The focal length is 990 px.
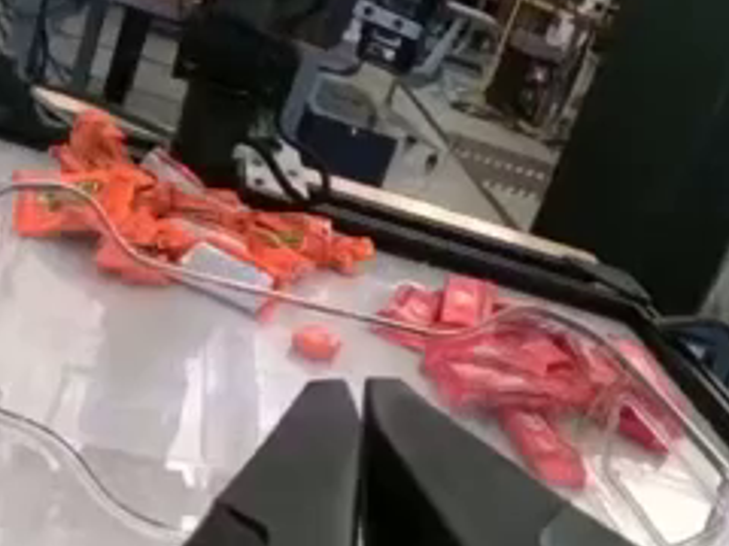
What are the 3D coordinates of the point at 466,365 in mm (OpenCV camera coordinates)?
(58, 54, 587)

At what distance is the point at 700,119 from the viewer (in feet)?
9.72

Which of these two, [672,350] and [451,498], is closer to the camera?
[451,498]

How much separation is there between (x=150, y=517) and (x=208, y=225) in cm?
30.5

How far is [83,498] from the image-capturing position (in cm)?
36.8

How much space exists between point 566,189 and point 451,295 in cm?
291.0

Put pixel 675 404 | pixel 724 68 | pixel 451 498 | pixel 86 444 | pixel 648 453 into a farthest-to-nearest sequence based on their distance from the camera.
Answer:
pixel 724 68, pixel 675 404, pixel 648 453, pixel 86 444, pixel 451 498

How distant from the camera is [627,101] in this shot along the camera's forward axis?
332.5 centimetres

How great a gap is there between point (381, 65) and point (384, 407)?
0.53 metres

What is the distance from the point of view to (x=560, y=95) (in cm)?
479.2

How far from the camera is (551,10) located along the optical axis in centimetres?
472.1

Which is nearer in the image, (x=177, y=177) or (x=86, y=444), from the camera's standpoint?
(x=86, y=444)

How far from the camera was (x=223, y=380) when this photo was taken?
496mm

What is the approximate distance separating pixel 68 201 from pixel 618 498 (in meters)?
0.36

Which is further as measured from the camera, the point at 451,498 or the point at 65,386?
the point at 65,386

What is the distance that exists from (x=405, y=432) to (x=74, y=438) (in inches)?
13.36

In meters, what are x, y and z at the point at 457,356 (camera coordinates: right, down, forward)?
(0.053, 0.050, 0.595)

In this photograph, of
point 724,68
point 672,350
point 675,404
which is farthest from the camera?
point 724,68

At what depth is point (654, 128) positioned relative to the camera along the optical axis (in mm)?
3144

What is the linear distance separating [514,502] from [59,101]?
74.4 cm

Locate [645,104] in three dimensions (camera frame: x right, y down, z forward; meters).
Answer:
(0.874, -0.532, 3.213)

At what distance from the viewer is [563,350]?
0.62 metres

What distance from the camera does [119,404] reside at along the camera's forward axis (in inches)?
17.25
